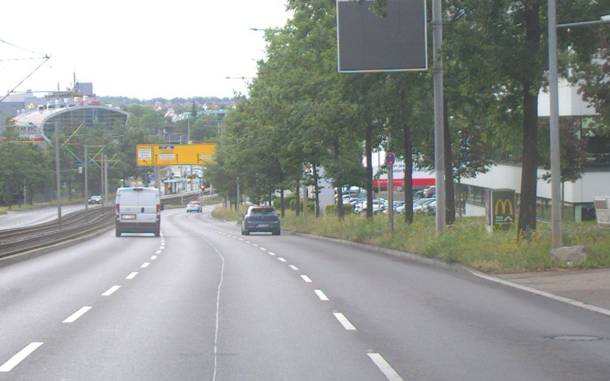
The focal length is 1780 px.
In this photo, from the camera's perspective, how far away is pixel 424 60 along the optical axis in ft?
158

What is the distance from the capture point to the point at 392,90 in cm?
5692

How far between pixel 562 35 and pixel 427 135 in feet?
50.0

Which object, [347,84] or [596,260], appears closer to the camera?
[596,260]

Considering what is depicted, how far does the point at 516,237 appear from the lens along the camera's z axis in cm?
4086

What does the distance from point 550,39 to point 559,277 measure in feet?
29.4

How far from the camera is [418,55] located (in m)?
48.1

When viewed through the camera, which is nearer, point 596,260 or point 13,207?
point 596,260

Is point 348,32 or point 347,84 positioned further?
point 347,84

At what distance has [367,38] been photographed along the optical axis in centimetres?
4810

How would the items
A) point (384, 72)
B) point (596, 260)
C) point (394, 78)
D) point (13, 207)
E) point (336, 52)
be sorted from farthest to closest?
point (13, 207) > point (336, 52) > point (394, 78) > point (384, 72) > point (596, 260)

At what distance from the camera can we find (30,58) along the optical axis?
69.7 m

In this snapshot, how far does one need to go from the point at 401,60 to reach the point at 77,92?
24.5 m

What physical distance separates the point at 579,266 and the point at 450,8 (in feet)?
54.2

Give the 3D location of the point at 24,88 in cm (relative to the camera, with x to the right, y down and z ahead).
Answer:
(-1097, -396, 6928)

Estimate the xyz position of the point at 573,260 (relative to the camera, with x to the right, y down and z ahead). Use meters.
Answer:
(4.98, 1.29, 33.40)

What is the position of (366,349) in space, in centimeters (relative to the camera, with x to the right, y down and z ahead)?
(60, 155, 1755)

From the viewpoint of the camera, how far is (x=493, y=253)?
36.7 m

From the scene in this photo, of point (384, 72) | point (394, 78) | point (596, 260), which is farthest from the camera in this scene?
point (394, 78)

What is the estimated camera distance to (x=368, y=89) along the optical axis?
50.2 meters

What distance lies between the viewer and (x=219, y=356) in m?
16.6

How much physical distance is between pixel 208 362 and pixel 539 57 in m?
23.5

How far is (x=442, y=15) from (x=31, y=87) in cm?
2598
